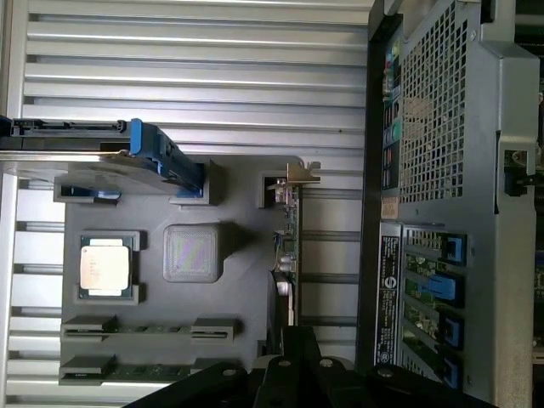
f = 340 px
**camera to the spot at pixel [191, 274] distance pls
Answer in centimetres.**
It's about 16.6 centimetres away.

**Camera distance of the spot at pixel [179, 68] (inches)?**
About 12.5 inches.

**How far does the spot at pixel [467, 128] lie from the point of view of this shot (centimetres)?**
Looks like 16.6 centimetres.

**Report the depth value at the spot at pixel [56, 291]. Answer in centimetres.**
Looks like 31.0 centimetres.

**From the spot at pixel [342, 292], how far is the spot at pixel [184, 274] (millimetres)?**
Around 189 millimetres.

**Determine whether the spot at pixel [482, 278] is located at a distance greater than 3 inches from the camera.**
Yes.

